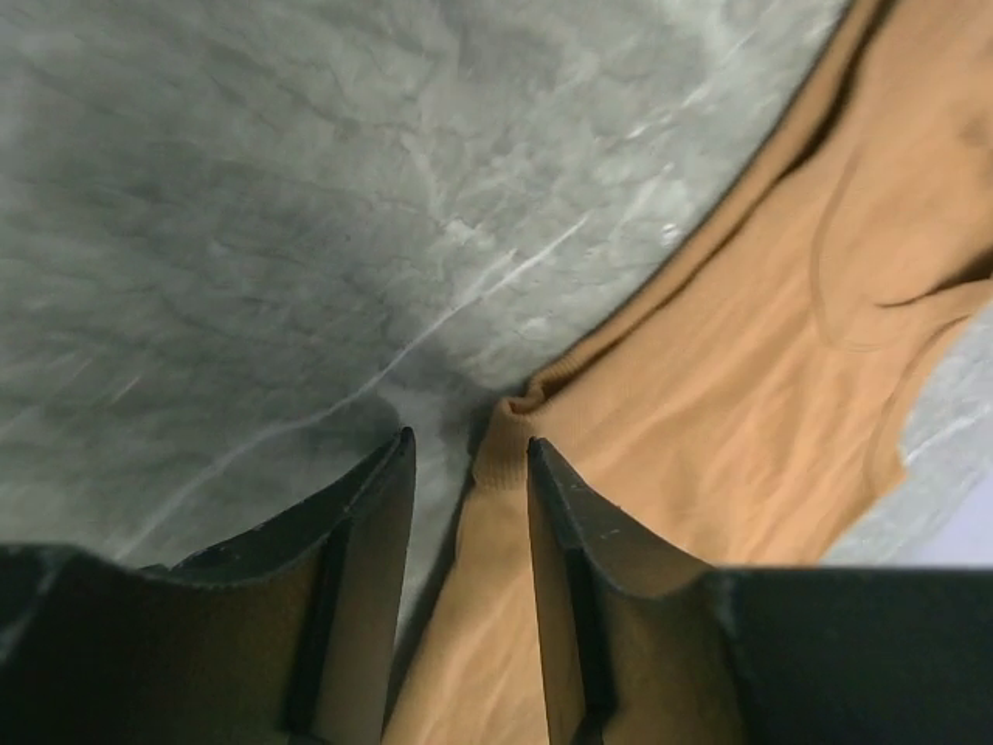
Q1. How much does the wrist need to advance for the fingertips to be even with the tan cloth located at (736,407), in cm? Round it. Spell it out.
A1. six centimetres

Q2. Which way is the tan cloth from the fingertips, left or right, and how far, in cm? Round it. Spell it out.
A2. right: ten centimetres

